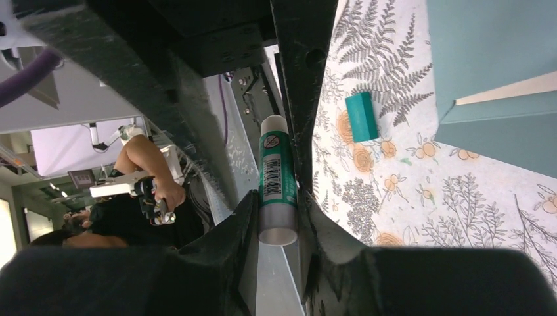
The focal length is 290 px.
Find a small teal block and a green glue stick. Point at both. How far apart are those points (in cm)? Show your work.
Small teal block: at (361, 116), depth ≈ 29.6 cm
Green glue stick: at (278, 174), depth ≈ 14.1 cm
Gap across the image ≈ 10.0 cm
Depth gap = 29.6 - 14.1 = 15.5 cm
Total distance = √(gap across the image² + depth gap²) = √(10.0² + 15.5²) = 18.4 cm
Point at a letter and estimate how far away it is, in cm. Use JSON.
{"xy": [506, 89], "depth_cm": 19.6}
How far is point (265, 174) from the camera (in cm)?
14.3
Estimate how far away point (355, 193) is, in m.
0.349
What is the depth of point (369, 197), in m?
0.329
